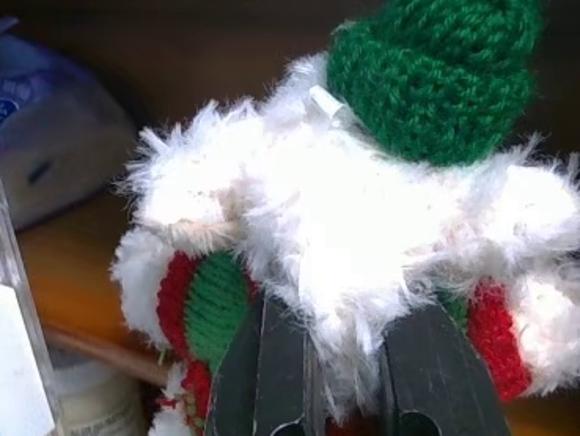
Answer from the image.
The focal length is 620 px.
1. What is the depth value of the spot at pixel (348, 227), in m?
Roughly 0.098 m.
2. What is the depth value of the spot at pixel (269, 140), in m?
Roughly 0.112 m.
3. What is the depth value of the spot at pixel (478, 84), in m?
Roughly 0.097 m.
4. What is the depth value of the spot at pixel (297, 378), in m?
Roughly 0.076 m.
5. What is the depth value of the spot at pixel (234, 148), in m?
Roughly 0.116 m.
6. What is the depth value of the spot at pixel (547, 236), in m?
Roughly 0.104 m.
